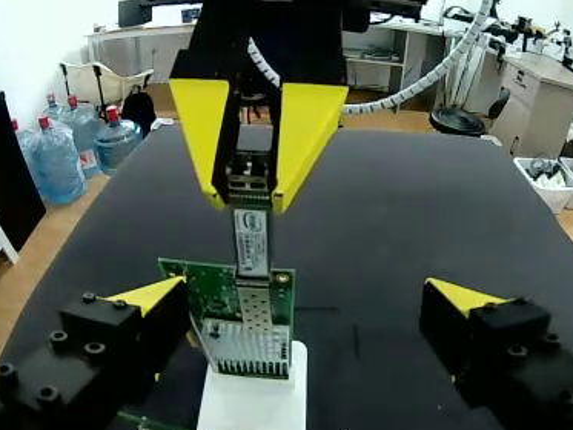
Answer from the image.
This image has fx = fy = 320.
The depth offset of the surface at 68,152 relative to the sticker near 249,248 is 1277 millimetres.
The depth offset of the optical module near 252,192 relative to the surface at 123,312 is 45 millimetres.
The depth offset of the surface at 375,54 relative to the surface at 232,100 is 2167 millimetres.
